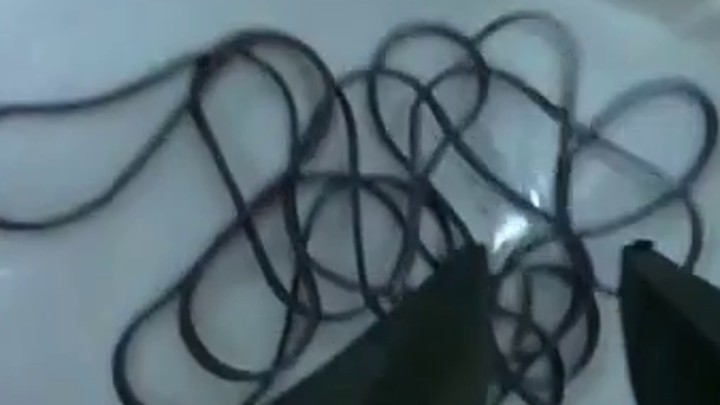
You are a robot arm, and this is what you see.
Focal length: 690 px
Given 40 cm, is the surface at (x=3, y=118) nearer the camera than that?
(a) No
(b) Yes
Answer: b
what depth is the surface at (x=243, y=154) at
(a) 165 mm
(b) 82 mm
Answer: a
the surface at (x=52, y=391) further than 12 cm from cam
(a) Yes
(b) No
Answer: a
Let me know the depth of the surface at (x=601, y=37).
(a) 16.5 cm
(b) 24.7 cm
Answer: a
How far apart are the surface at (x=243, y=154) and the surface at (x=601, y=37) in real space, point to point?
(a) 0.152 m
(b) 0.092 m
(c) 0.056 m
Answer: b
